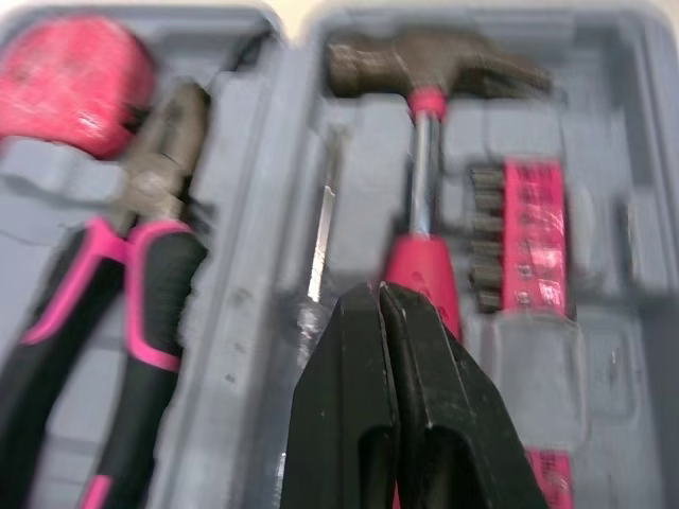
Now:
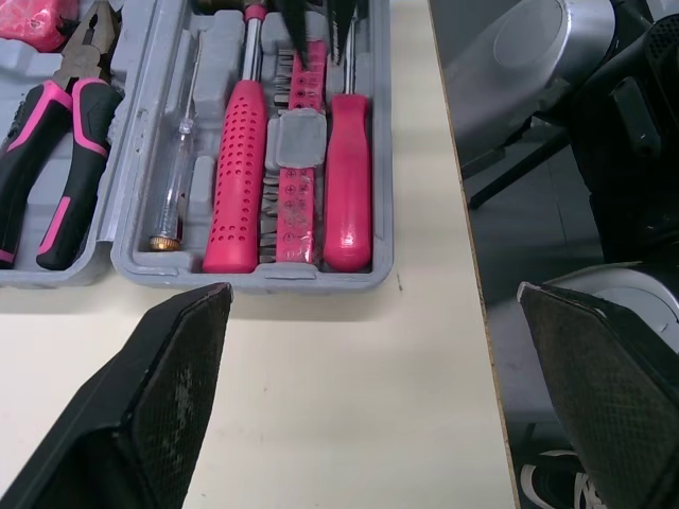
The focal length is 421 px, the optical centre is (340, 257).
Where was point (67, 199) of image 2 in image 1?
[105, 481]
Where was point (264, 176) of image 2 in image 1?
hidden
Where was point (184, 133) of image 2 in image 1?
[307, 329]
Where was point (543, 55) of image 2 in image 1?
out of view
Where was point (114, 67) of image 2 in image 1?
[197, 193]
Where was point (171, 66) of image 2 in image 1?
[291, 200]
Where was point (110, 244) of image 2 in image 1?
out of view
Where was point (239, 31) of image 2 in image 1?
[403, 136]
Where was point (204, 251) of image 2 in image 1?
out of view
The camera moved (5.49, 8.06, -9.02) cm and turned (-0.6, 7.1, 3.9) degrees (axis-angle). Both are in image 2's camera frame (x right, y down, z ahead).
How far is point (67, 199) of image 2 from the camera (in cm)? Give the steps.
Same point in image 1: (105, 481)
Lens distortion: small
With the camera's turn undone = (105, 481) rotated by (0.6, -7.1, -3.9) degrees = (50, 511)
Parallax in y = 511 - 199 = 312 px
Pixels from centre = 511 - 257 = 254 px
Depth = (focal length * move down - pixels from centre * move ahead) / parallax = (421 * 8.06 - 254 * (-9.02)) / 312 = (3393.26 - (-2291.08)) / 312 = 5684.34 / 312 = 18.2 cm
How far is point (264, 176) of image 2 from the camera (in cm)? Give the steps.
Same point in image 1: hidden, so can't triangulate
Depth ~ 20.0 cm
